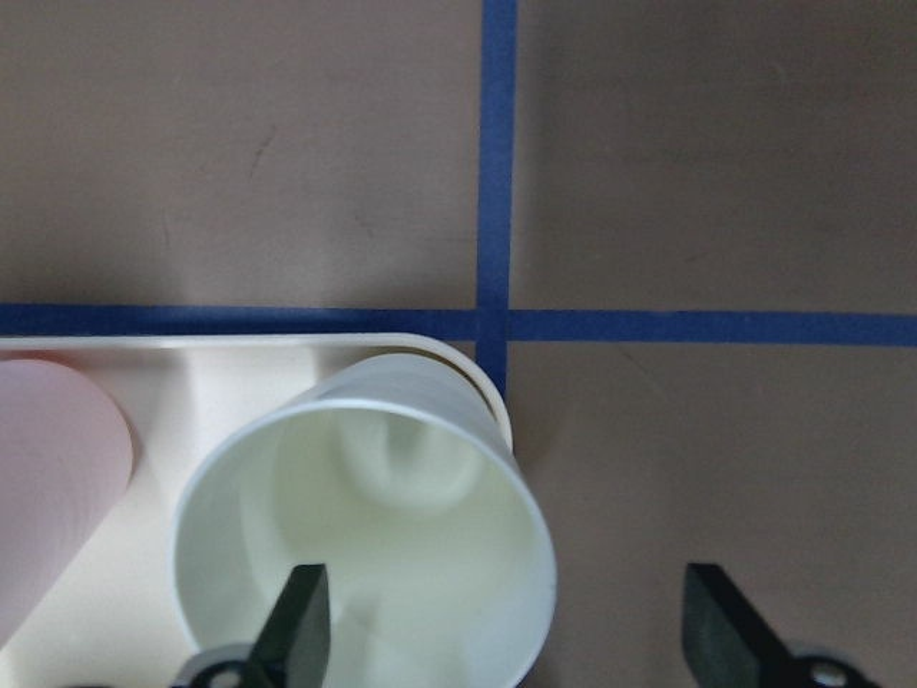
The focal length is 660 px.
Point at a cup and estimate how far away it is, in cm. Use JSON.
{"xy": [383, 479], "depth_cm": 21.6}
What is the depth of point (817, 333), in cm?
20.4
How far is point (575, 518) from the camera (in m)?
0.219
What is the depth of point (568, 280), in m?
0.202
